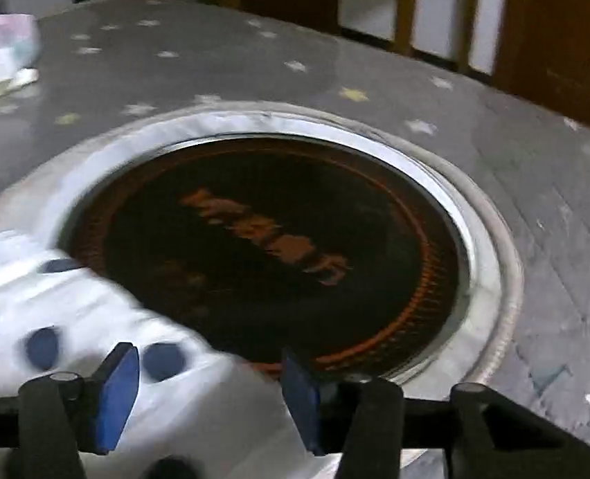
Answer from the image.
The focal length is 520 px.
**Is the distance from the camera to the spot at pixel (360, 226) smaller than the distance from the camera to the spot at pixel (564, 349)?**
No

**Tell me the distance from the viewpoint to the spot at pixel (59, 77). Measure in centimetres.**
45.5 cm

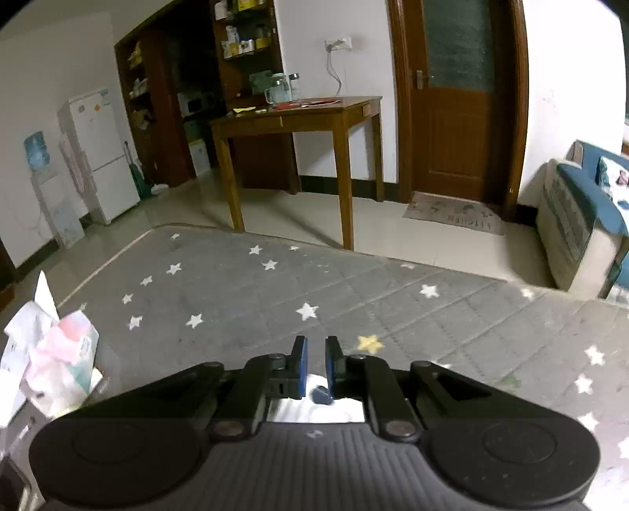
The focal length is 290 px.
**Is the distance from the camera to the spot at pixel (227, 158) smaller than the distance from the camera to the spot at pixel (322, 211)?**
Yes

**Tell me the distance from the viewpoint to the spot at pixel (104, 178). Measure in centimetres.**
229.6 cm

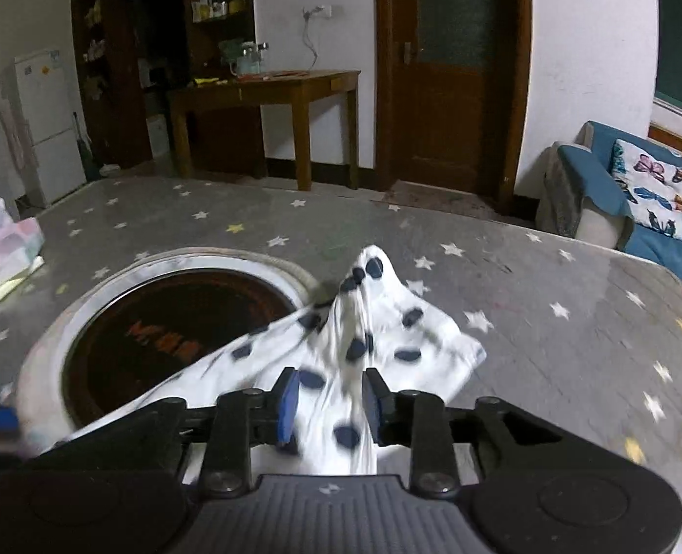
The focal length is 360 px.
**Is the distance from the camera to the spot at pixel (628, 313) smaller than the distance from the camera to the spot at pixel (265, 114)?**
Yes

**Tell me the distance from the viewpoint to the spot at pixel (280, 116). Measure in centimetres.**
223.5 cm

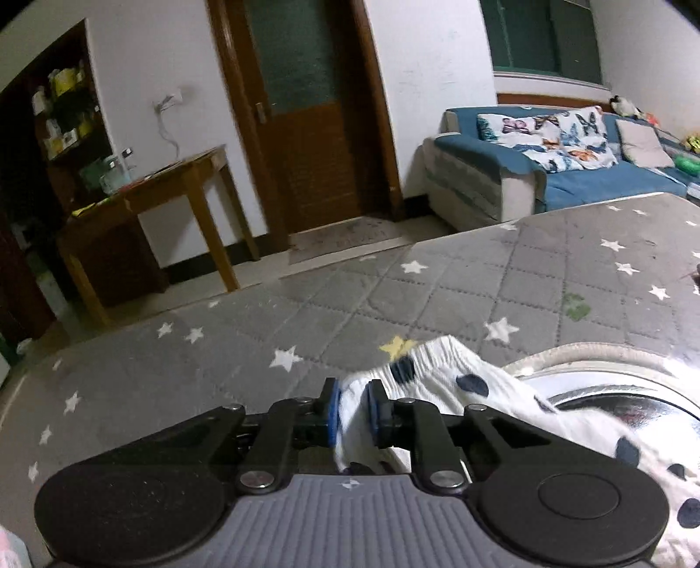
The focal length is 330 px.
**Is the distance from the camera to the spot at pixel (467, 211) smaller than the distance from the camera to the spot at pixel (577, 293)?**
No

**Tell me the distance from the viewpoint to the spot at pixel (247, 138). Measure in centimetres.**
162.5 cm

